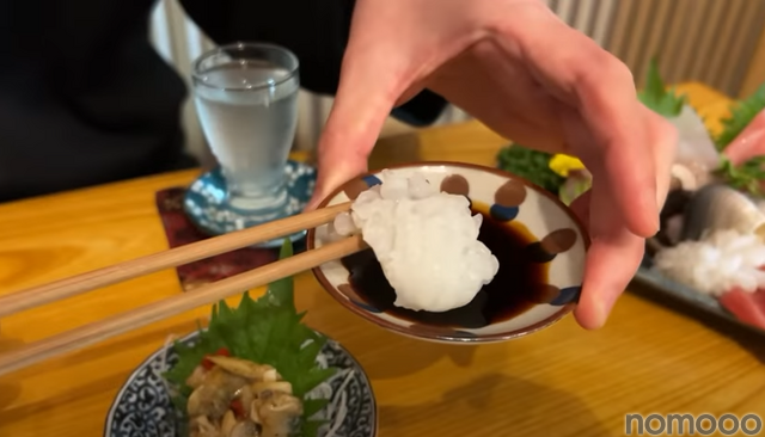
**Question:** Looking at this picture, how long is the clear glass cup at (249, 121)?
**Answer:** 9 centimeters

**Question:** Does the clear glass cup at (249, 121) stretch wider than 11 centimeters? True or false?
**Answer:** false

